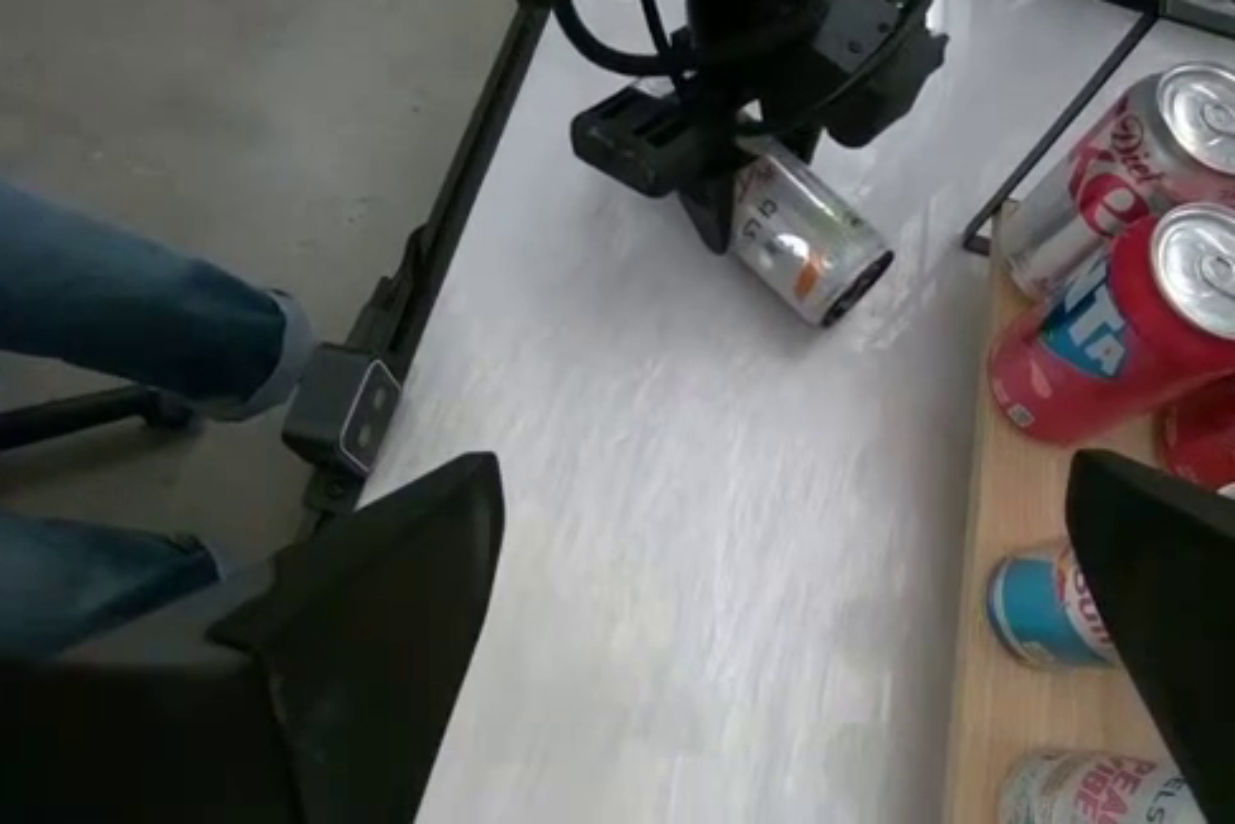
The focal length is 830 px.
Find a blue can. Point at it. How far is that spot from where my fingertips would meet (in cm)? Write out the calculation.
Where the fingertips would meet: at (784, 509), depth ≈ 10.9 cm
Blue can: at (1048, 624), depth ≈ 30.5 cm
Ahead = object depth − fingertip depth = 30.5 − 10.9 = 19.6 cm
Right of the fingertips ≈ 11.7 cm
Down from the fingertips ≈ 7.7 cm
Straight-line distance = √(ahead² + right² + down²) = √(19.6² + 11.7² + 7.7²) = 24.1 cm
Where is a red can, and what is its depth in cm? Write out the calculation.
Location: (1160, 318)
Edges: (1103, 251), (1170, 396)
Span in pixels = √((1170 − 1103)² + (396 − 251)²) = 160 px
Physical span ≈ 5.9 cm
Depth = focal length × physical span ÷ span in pixels = 830 × 5.9 ÷ 160 = 30.6 cm
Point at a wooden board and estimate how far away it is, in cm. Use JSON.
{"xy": [1025, 708], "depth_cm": 33.9}
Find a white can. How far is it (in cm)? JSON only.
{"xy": [1071, 787], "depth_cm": 28.7}
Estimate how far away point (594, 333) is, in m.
0.417
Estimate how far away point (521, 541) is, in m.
0.375
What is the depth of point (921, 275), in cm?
45.8
